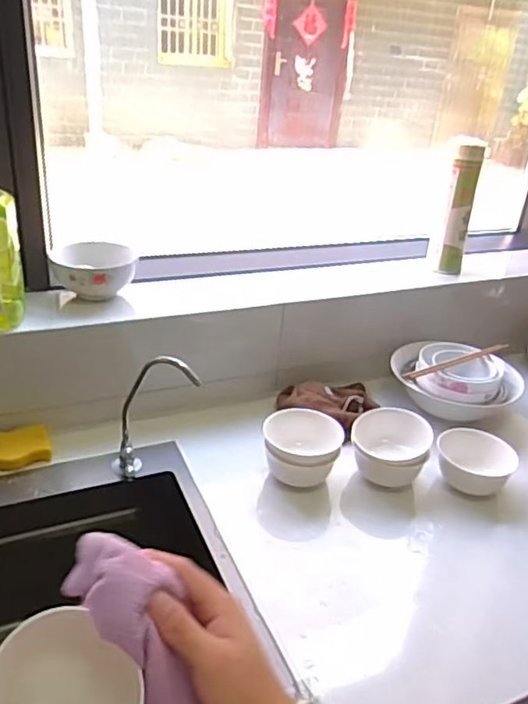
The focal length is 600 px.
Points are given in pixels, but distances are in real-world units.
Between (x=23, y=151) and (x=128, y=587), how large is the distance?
72.2 cm

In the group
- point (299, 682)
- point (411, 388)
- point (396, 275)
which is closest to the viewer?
point (299, 682)

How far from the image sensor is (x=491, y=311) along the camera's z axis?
1561mm

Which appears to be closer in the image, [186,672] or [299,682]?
[186,672]

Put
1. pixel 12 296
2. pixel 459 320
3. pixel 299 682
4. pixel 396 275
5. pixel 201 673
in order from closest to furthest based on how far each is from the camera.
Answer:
pixel 201 673
pixel 299 682
pixel 12 296
pixel 396 275
pixel 459 320

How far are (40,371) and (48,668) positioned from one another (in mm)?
520

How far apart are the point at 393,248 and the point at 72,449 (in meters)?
0.794

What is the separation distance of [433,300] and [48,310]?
983 millimetres

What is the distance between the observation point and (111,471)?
88.2cm

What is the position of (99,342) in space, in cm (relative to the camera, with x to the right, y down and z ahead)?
(-24.6, -1.5, 90.0)

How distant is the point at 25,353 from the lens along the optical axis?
87.7 cm

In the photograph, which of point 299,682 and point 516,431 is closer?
point 299,682

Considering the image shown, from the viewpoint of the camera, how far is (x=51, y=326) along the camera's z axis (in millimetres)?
885

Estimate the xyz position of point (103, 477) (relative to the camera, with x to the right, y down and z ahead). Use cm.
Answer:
(-23.5, 18.3, 88.1)

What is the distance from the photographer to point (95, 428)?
0.896m

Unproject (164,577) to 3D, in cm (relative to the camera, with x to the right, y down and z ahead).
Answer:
(-6.8, 15.4, 41.1)

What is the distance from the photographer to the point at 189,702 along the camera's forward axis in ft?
1.313

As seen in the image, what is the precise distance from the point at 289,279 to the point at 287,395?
1.285 feet

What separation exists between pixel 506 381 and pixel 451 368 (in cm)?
10.4

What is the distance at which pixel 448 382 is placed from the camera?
1.039 m

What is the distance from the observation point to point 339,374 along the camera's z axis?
3.866ft

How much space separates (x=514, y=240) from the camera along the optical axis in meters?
1.573

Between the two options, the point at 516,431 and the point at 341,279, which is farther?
the point at 516,431
